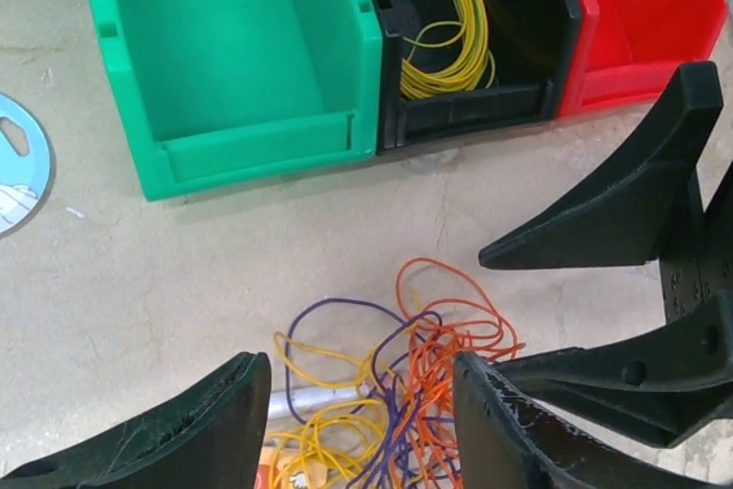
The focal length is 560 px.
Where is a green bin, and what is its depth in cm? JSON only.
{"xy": [241, 39], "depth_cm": 31.9}
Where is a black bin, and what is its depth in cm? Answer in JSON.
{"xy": [534, 7], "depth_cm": 32.5}
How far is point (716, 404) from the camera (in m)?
0.161
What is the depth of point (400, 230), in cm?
33.1
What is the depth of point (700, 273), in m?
0.192
